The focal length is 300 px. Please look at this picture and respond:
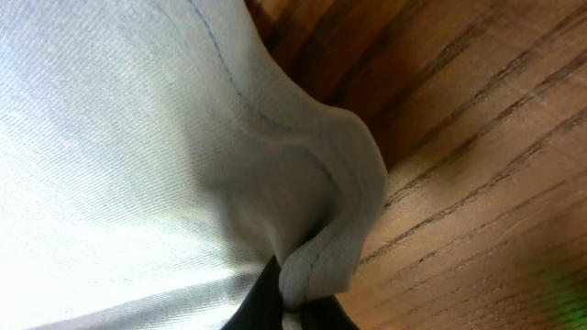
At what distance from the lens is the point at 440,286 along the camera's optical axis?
0.092 metres

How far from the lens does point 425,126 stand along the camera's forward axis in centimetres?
6.7

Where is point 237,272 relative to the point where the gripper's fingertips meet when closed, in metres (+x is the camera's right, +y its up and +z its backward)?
(-0.018, -0.002, -0.006)

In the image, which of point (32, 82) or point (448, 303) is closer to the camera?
point (32, 82)

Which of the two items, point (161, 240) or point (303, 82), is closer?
point (303, 82)

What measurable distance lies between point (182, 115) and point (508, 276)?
3.96 inches

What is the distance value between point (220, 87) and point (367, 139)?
1.39 inches

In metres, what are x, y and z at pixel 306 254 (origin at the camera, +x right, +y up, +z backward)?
(0.004, -0.024, -0.080)

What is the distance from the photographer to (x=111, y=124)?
0.077 m

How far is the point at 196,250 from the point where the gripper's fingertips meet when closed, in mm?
32

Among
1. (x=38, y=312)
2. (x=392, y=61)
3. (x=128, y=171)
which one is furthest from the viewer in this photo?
(x=38, y=312)

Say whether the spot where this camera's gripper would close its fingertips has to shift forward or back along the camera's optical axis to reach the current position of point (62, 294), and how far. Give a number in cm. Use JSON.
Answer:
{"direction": "forward", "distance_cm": 2.8}

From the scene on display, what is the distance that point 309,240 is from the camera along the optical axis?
3.23 inches

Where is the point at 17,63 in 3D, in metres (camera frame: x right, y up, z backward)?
(-0.065, 0.024, -0.070)

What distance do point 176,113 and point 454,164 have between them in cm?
6.8

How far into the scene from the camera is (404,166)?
0.238ft

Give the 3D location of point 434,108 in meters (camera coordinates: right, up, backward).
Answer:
(0.031, 0.012, -0.064)

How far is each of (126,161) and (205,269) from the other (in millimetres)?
45

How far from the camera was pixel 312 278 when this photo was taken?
2.94 inches

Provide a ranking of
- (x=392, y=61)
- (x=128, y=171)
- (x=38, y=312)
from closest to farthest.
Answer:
(x=392, y=61)
(x=128, y=171)
(x=38, y=312)

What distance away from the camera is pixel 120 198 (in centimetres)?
9.0

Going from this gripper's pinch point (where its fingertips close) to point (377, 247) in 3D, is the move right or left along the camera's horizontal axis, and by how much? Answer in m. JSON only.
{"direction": "right", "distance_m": 0.026}

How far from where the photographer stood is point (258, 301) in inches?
2.51

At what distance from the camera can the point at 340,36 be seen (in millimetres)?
60

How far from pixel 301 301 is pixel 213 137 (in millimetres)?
45
